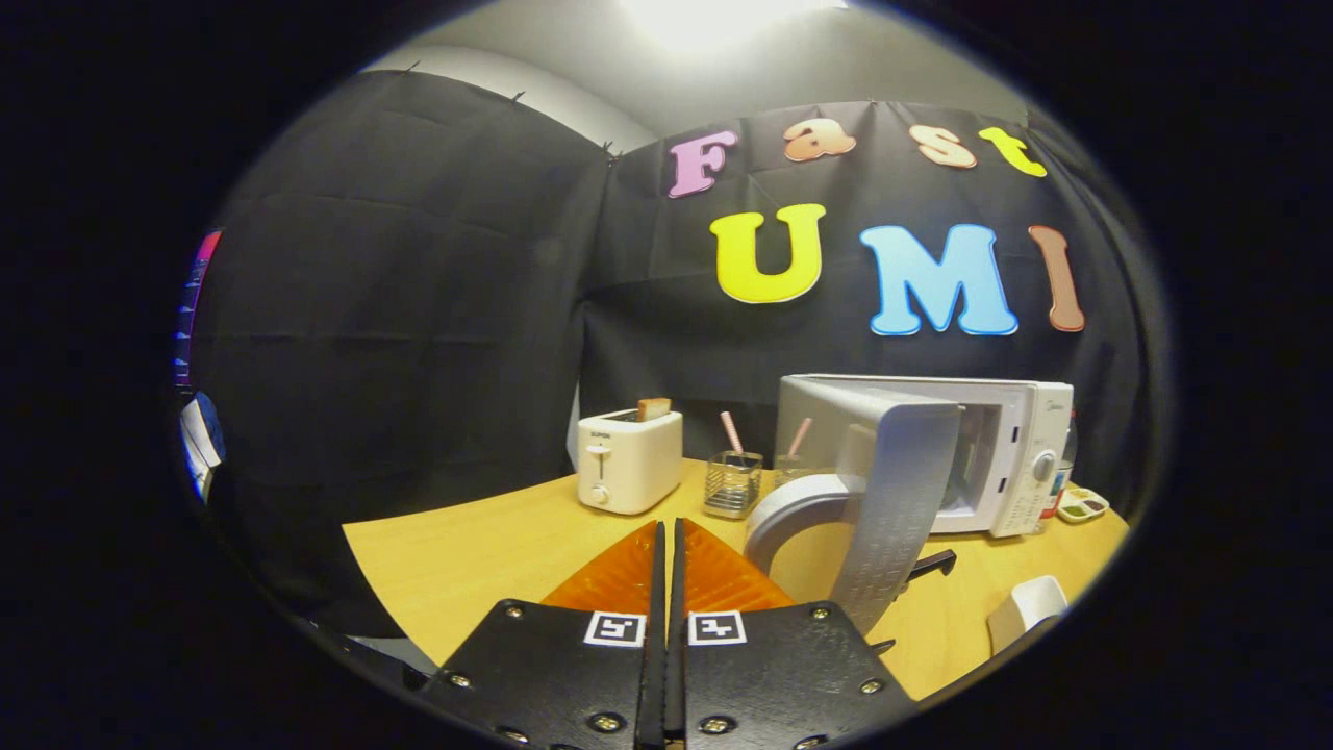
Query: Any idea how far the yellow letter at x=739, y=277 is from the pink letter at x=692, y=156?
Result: 63.1 cm.
